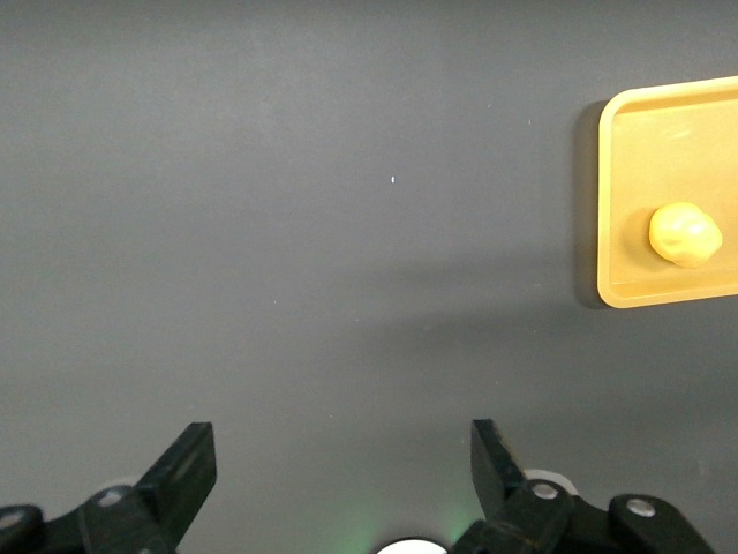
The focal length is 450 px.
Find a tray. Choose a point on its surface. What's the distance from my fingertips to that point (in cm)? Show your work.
Where the fingertips would meet: pixel (344, 451), depth ≈ 16.4 cm
Tray: pixel (667, 137), depth ≈ 54.2 cm
Ahead = object depth - fingertip depth = 54.2 - 16.4 = 37.8 cm
Right of the fingertips ≈ 37.1 cm
Down from the fingertips ≈ -23.8 cm
Total distance = √(ahead² + right² + down²) = √(37.8² + 37.1² + (-23.8)²) = 58.1 cm
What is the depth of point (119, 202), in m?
0.550
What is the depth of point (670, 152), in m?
0.546
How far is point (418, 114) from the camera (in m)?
0.532
